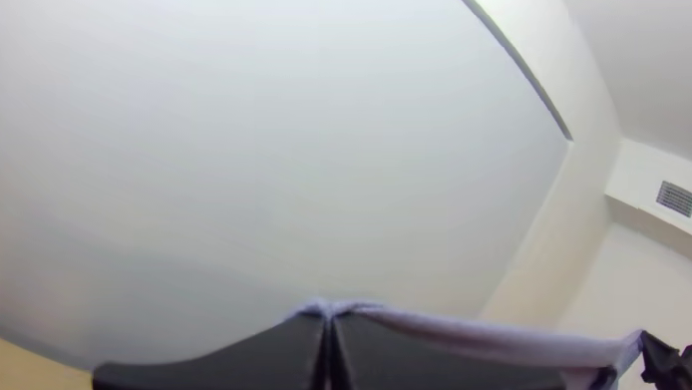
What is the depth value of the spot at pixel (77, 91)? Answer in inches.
19 inches

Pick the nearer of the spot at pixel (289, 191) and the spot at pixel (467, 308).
The spot at pixel (289, 191)

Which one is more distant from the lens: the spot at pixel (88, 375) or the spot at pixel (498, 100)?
The spot at pixel (498, 100)

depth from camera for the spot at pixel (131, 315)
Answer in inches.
25 inches

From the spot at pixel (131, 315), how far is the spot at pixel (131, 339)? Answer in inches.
3 inches

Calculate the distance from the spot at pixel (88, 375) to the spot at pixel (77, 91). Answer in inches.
23 inches

